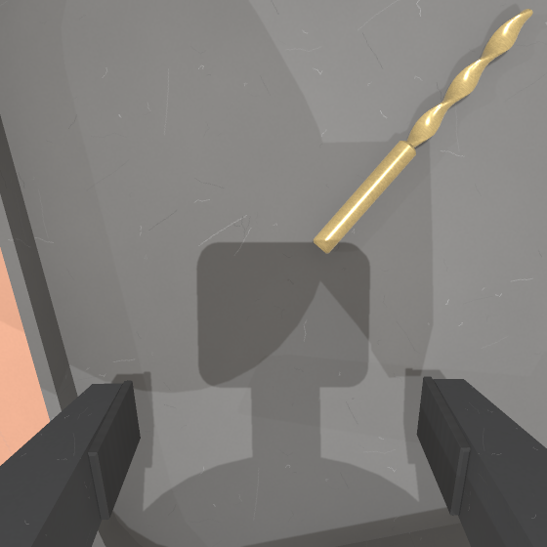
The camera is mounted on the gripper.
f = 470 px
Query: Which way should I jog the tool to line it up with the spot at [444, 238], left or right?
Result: Right
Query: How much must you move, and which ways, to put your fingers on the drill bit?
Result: Right by 34 millimetres / up by 59 millimetres / forward by 27 millimetres
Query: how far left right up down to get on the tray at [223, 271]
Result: Left by 14 millimetres / up by 26 millimetres
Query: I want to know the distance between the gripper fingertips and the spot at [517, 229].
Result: 77 millimetres
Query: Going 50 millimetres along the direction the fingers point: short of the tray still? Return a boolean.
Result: False
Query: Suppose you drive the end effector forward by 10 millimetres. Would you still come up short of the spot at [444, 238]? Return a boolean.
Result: True
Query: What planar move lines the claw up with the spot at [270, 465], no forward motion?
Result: Left by 2 millimetres / down by 27 millimetres
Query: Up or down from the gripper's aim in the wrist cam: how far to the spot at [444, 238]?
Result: Up by 34 millimetres
